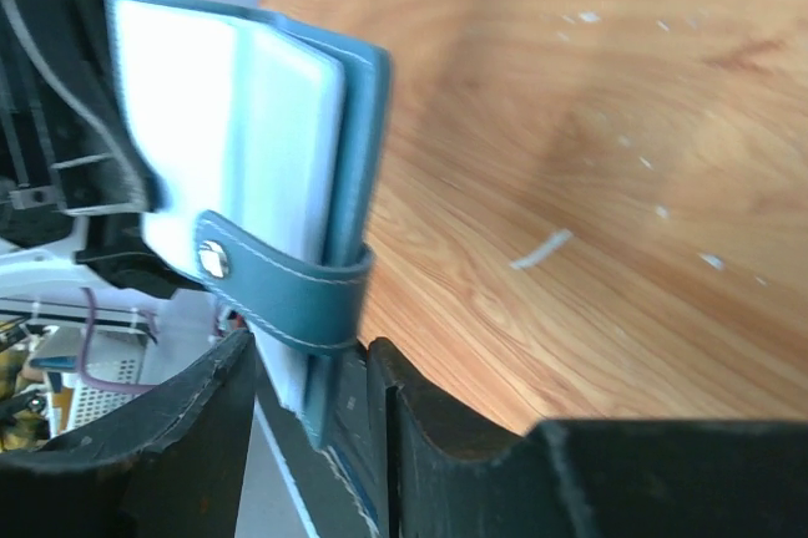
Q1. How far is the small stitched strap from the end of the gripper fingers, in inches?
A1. 0.8 inches

